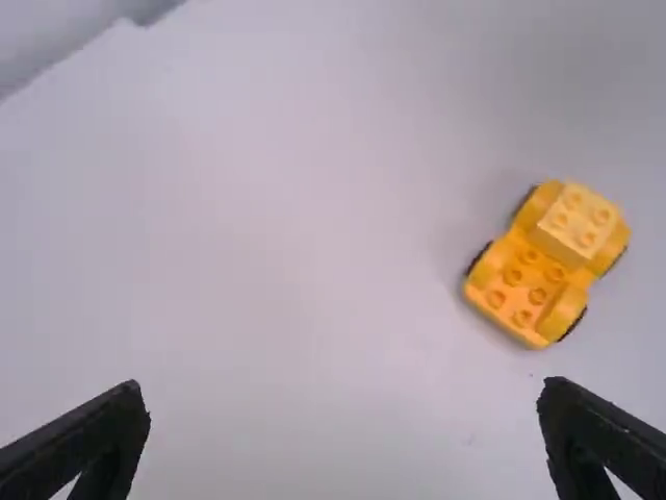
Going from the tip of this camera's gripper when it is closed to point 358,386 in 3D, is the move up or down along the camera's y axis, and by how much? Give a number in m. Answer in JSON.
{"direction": "down", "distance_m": 0.040}

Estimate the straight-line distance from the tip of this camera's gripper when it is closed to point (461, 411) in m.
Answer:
0.149

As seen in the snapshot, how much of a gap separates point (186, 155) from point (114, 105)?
8.8 cm

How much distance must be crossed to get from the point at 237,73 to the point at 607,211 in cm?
28.2

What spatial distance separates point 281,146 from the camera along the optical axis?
29.6 centimetres

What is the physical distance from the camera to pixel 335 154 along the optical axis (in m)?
0.289

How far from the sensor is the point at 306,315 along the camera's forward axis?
24.6cm

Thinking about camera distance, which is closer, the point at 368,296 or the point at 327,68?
the point at 368,296

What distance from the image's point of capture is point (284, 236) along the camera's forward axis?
0.268 meters

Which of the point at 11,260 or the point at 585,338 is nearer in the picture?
the point at 585,338

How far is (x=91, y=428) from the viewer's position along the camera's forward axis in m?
0.074

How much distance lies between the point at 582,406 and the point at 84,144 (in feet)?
1.181

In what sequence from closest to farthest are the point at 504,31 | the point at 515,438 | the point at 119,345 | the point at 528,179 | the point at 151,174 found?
the point at 515,438 < the point at 119,345 < the point at 528,179 < the point at 151,174 < the point at 504,31

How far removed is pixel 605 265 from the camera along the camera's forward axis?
0.215 meters

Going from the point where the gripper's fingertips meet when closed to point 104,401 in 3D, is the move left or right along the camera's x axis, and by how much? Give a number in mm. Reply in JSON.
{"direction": "left", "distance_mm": 48}

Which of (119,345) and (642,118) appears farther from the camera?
(642,118)

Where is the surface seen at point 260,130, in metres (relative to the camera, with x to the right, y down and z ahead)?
(-0.061, -0.092, 0.304)

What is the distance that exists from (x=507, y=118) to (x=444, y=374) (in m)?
0.186

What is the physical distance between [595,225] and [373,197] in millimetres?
130

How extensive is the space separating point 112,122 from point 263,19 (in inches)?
6.08

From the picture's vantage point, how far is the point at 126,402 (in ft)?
0.283

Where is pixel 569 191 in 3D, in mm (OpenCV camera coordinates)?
(125, -35, 222)

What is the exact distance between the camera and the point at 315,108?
0.307m

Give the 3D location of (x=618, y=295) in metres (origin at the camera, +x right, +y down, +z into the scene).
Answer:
(0.162, 0.024, 0.236)

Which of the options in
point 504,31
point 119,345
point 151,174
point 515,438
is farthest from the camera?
point 504,31

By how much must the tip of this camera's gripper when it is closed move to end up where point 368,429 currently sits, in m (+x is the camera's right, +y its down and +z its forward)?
(0.014, 0.061, 0.124)

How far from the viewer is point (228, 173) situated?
29.1 cm
